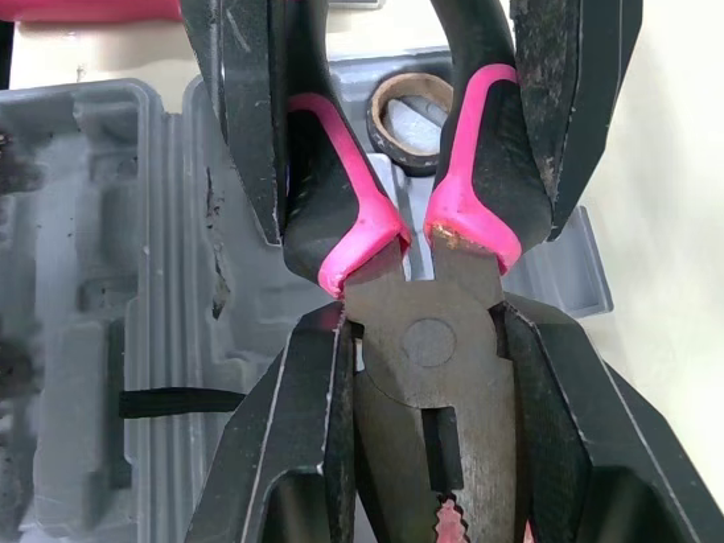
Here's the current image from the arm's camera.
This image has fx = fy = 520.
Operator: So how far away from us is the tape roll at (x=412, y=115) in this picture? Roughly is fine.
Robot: 21 cm
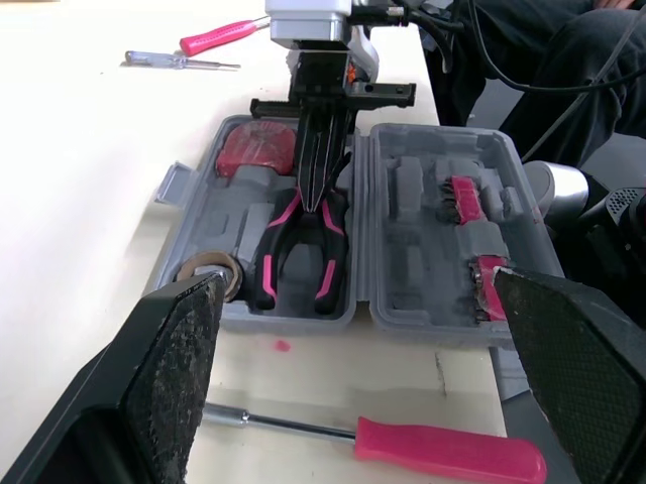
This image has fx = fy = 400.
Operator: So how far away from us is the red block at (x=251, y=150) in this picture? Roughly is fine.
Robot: 31 cm
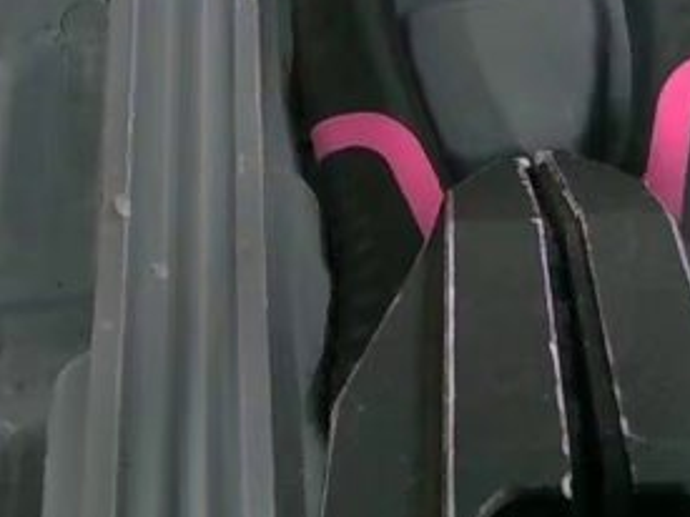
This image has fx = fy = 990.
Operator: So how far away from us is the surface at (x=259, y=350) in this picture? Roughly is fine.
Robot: 10 cm
